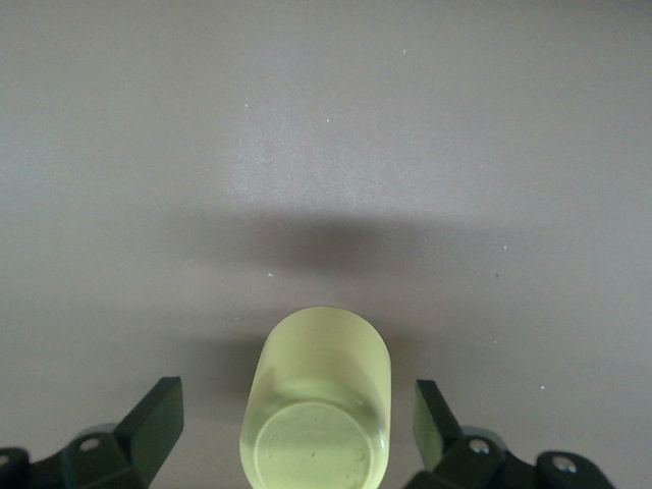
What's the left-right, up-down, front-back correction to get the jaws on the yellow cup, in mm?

6 mm to the right, then 3 mm down, then 22 mm back

